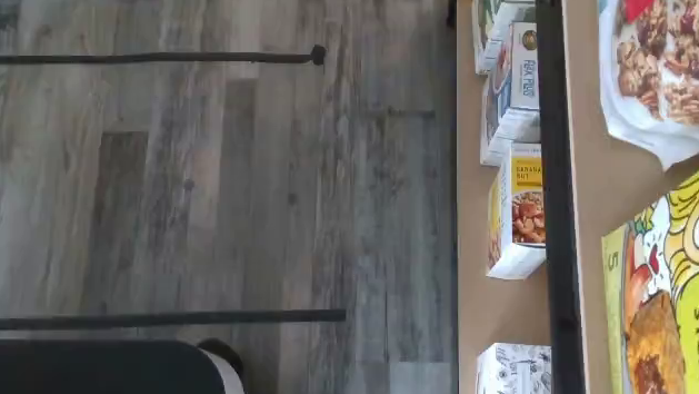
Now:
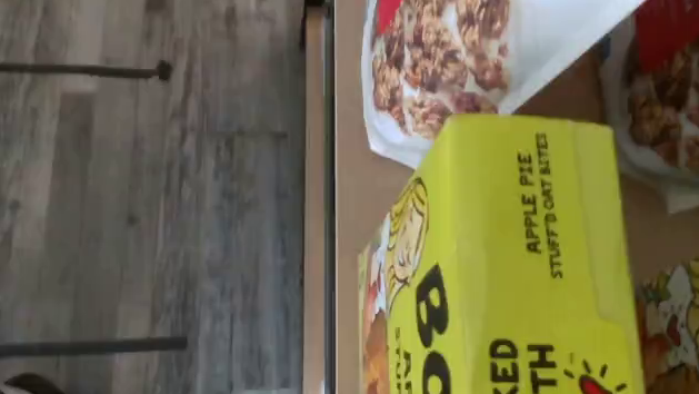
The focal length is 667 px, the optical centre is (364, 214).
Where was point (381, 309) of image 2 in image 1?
[662, 290]
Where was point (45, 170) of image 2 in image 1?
[214, 152]
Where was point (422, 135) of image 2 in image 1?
[676, 120]
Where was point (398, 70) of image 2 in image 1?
[656, 57]
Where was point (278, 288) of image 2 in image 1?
[430, 265]
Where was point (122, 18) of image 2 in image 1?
[278, 5]
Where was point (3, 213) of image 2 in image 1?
[180, 192]
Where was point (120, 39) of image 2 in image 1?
[277, 26]
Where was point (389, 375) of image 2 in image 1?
[683, 352]
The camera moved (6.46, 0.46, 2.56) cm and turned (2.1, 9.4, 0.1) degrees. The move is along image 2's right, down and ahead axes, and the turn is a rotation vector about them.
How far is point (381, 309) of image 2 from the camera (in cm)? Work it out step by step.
In image 1: (662, 290)
Lens distortion: small
Corrected for the turn = (662, 290) rotated by (-2.1, -9.4, -0.1) degrees = (540, 310)
Disparity in x = 540 - 381 = 159 px
Pixels from centre = 540 - 364 = 176 px
Depth = (focal length × move right - pixels from centre × move ahead) / disparity = (667 × 6.46 - 176 × 2.56) / 159 = (4308.82 - 450.56) / 159 = 3858.26 / 159 = 24.3 cm
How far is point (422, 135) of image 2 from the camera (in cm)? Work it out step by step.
In image 1: (676, 120)
Lens distortion: small
Corrected for the turn = (676, 120) rotated by (-2.1, -9.4, -0.1) degrees = (550, 149)
Disparity in x = 550 - 422 = 128 px
Pixels from centre = 550 - 364 = 186 px
Depth = (focal length × move right - pixels from centre × move ahead) / disparity = (667 × 6.46 - 186 × 2.56) / 128 = (4308.82 - 476.16) / 128 = 3832.66 / 128 = 29.9 cm
